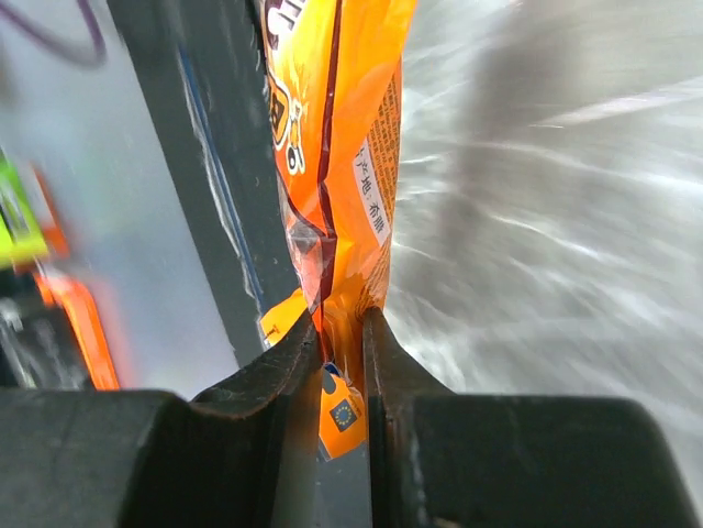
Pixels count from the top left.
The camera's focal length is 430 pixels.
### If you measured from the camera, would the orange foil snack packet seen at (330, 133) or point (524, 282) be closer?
orange foil snack packet seen at (330, 133)

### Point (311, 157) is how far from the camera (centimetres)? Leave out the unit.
10.2

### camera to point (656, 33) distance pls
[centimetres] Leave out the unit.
12.9

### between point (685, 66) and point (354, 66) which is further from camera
point (685, 66)

